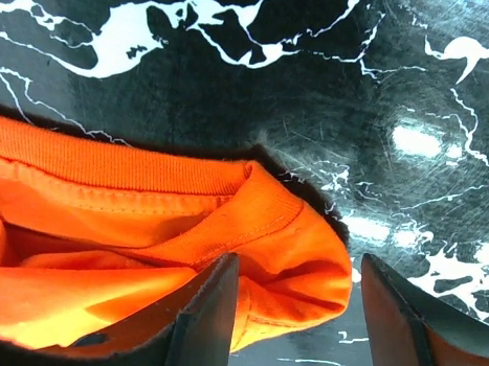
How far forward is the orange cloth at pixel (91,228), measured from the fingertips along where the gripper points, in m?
About 0.011 m, forward only.

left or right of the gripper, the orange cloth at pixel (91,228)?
Left for the orange cloth at pixel (91,228).

